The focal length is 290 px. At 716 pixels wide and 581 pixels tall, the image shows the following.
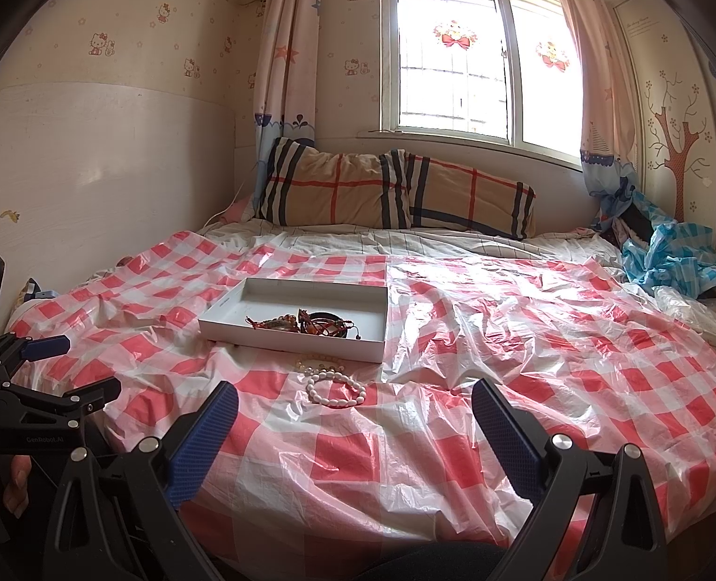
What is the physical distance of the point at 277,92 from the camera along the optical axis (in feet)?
3.387

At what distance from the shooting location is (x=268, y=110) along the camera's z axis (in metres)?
1.038

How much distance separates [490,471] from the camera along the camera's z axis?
0.192 meters

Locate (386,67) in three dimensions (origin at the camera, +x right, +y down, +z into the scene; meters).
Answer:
(0.143, -1.130, 1.125)

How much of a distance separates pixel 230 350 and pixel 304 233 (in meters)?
0.784

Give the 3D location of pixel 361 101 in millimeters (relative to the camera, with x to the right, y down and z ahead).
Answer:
(17, -900, 1158)

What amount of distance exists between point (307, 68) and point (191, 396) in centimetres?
141.9

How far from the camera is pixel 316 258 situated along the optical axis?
2.814ft

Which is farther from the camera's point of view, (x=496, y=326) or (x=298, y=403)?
(x=496, y=326)

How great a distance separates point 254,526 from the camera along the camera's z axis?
0.148 metres

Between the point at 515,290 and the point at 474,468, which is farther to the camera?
the point at 515,290

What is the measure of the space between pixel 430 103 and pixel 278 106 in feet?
2.597

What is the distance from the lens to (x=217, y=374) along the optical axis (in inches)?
11.82

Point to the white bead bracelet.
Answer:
(335,388)

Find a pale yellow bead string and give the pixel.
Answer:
(320, 364)

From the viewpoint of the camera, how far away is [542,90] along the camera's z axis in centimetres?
104.0

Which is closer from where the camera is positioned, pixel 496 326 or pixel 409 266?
pixel 496 326

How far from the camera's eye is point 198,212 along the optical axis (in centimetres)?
113.5

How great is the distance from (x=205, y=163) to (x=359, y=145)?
723 mm
